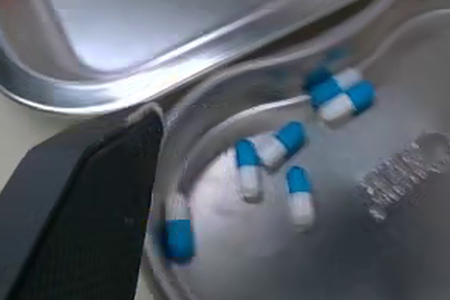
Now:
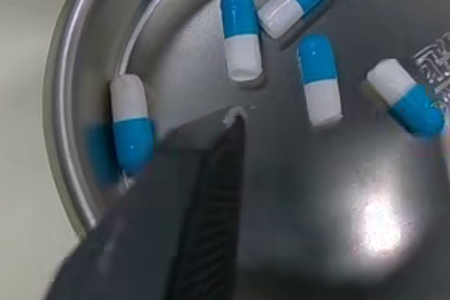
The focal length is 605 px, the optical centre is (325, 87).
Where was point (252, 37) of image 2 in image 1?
[254, 168]
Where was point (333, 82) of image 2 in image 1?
[307, 195]
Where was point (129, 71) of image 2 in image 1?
[178, 191]
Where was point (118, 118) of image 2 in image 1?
[169, 220]
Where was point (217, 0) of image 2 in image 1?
[232, 146]
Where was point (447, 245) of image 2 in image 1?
out of view
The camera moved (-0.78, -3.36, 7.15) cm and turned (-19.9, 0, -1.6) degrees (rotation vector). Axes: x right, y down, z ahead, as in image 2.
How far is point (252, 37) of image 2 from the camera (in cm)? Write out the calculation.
Match in image 1: (254, 168)
Lens distortion: small
Without the rotation = (254, 168) rotated by (19.9, 0, 1.6) degrees = (254, -47)
Shift in y = -47 - 37 = -84 px
Pixels from centre = -47 - 87 = -134 px
Depth = (focal length * move down - pixels from centre * move ahead) / shift = (605 * (-3.36) - (-134) * 7.15) / (-84) = (-2032.8 - (-958.1)) / (-84) = -1074.7 / (-84) = 12.8 cm
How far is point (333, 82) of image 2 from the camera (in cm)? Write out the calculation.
Match in image 1: (307, 195)
Lens distortion: small
Without the rotation = (307, 195) rotated by (19.9, 0, 1.6) degrees = (307, -18)
Shift in y = -18 - 82 = -100 px
Pixels from centre = -18 - 87 = -105 px
Depth = (focal length * move down - pixels from centre * move ahead) / shift = (605 * (-3.36) - (-105) * 7.15) / (-100) = (-2032.8 - (-750.75)) / (-100) = -1282.05 / (-100) = 12.8 cm
